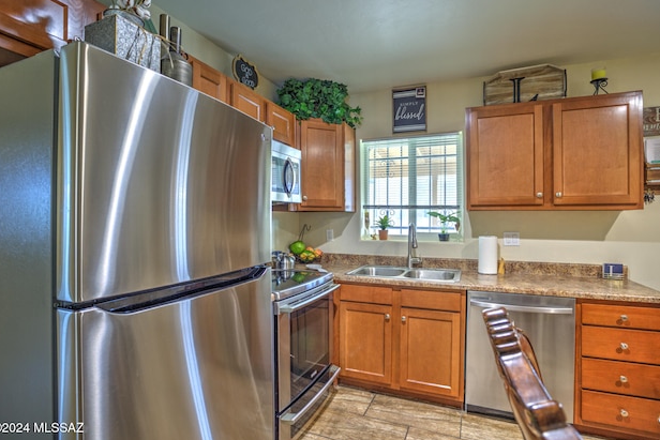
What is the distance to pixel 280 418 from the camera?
5.74 feet

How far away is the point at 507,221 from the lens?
2725 millimetres

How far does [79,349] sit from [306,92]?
8.25 feet

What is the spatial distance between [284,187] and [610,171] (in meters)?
2.20

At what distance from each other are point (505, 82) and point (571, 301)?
66.1 inches

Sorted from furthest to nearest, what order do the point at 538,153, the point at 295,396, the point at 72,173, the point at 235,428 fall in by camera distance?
the point at 538,153
the point at 295,396
the point at 235,428
the point at 72,173

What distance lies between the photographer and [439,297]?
89.7 inches

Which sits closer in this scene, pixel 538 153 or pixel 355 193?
pixel 538 153

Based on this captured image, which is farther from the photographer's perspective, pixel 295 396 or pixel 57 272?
pixel 295 396

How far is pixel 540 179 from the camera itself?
7.64ft

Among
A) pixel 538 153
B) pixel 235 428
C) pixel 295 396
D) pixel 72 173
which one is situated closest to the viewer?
pixel 72 173

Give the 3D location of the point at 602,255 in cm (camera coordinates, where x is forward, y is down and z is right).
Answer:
(248, 27, 208)

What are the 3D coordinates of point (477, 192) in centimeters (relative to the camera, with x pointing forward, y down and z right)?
(250, -21, 112)

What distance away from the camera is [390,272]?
116 inches

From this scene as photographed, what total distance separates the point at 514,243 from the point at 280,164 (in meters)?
2.00

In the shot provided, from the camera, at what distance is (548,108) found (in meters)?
2.32

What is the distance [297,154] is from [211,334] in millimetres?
1640

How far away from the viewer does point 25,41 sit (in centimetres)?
110

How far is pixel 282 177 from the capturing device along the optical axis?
7.57ft

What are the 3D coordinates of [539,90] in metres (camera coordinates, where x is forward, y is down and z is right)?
(2.45, -0.97, 1.57)

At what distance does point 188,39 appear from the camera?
2.10m

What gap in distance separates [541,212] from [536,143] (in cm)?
61
